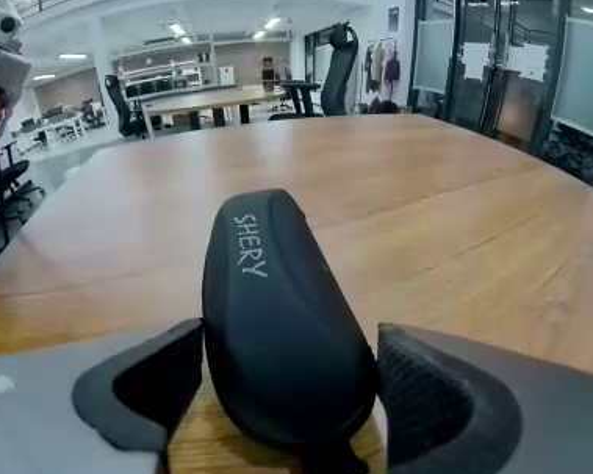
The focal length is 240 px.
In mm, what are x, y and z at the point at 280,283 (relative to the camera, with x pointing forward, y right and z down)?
(109, -7, 22)

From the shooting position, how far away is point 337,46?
1.273 m

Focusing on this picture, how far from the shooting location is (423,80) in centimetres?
323.6

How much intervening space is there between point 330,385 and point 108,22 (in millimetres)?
5669

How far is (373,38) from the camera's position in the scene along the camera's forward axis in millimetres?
3399

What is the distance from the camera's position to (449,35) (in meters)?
2.426

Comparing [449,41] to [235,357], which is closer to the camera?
[235,357]

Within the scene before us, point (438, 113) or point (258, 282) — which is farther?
point (438, 113)

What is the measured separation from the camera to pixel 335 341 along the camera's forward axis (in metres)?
0.098

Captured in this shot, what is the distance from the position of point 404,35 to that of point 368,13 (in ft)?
3.398

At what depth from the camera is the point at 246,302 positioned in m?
0.105

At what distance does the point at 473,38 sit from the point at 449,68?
0.567m

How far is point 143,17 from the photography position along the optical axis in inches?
108.29

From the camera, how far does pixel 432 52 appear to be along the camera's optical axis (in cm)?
284.0

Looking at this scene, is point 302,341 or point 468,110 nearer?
point 302,341

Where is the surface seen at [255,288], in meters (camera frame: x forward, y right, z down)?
(0.108, -0.019, 0.024)

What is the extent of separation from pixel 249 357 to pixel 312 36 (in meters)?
6.150

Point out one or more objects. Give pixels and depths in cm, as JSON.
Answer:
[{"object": "case", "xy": [269, 302], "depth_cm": 10.5}]
